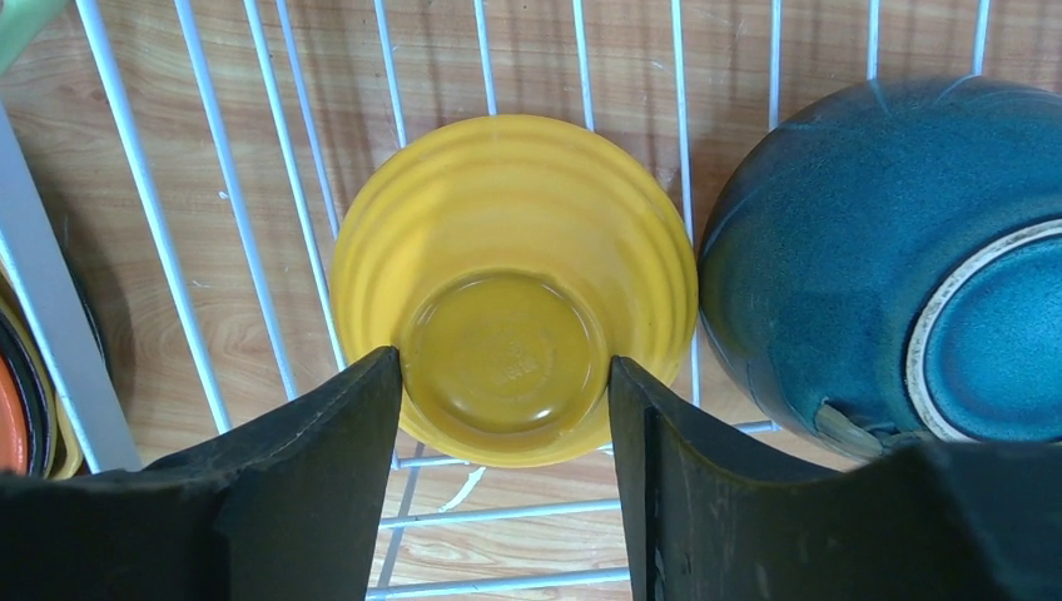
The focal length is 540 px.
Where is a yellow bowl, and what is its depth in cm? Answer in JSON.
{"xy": [514, 272], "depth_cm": 13.6}
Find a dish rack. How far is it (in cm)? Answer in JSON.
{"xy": [31, 256], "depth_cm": 10.0}
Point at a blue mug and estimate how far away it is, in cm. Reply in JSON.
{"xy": [883, 247], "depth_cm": 12.9}
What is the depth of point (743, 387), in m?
0.181
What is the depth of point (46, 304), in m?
0.102
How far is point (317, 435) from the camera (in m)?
0.086
